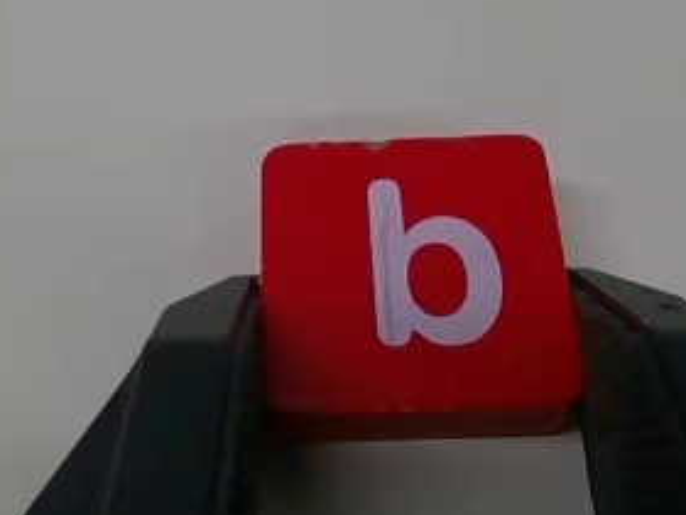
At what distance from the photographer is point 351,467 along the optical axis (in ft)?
0.344

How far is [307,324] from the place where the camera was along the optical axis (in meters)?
0.093

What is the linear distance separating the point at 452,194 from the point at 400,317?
0.048 feet

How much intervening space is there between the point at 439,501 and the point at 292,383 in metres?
0.024

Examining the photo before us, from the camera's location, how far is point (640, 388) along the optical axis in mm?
77

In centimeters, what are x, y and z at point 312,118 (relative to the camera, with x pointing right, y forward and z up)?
(-0.4, 12.1, 1.7)

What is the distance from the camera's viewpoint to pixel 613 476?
0.084 m

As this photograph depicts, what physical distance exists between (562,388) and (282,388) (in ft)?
0.085

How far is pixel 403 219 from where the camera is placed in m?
0.097

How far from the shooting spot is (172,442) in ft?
0.225

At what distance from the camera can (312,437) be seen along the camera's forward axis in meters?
0.105

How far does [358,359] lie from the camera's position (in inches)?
3.60

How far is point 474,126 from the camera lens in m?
0.121

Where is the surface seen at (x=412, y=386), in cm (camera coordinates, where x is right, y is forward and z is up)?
(0.6, 9.0, -1.2)

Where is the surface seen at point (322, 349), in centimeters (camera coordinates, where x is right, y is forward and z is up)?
(-0.2, 9.2, -0.9)
